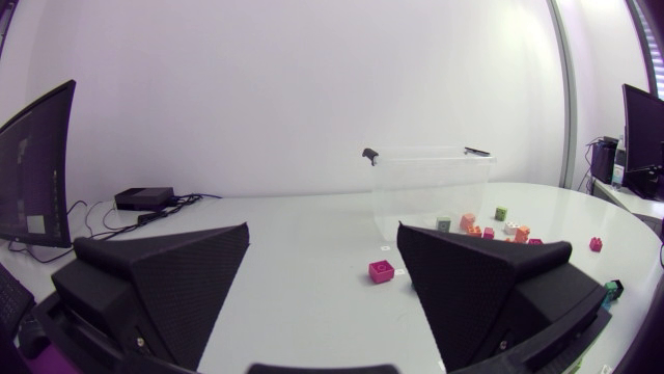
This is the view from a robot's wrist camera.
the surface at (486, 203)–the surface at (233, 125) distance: 87.5 cm
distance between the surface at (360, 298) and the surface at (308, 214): 35.0 cm
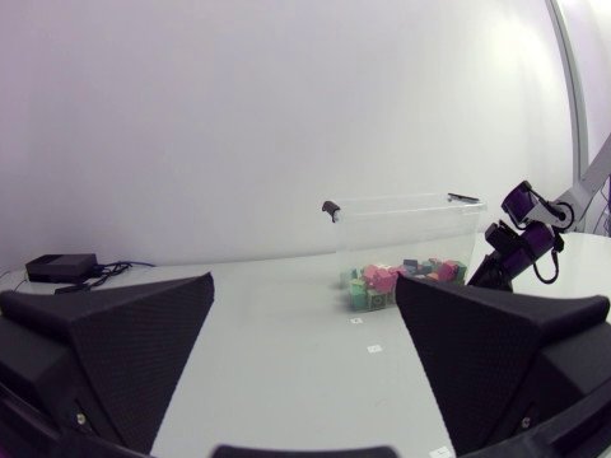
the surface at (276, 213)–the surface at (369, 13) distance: 68.3 cm
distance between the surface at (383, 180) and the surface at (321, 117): 25.6 cm
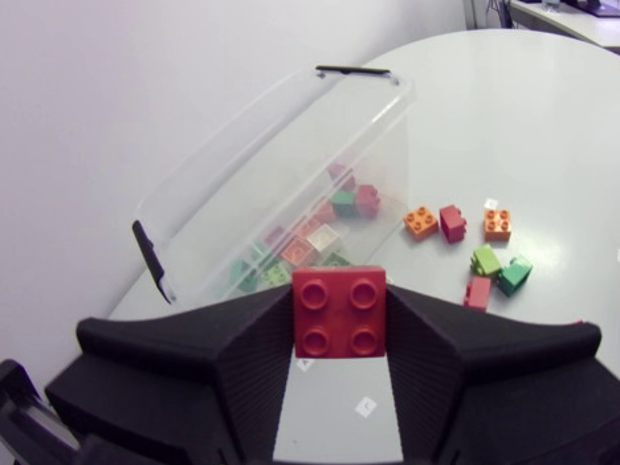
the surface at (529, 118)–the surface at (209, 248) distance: 53.7 cm
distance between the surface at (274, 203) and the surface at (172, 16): 38.4 cm
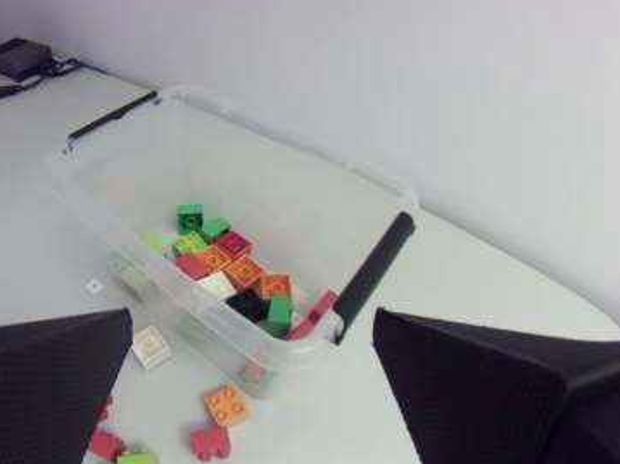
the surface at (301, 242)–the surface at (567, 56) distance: 38.5 cm
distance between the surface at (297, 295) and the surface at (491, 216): 31.4 cm
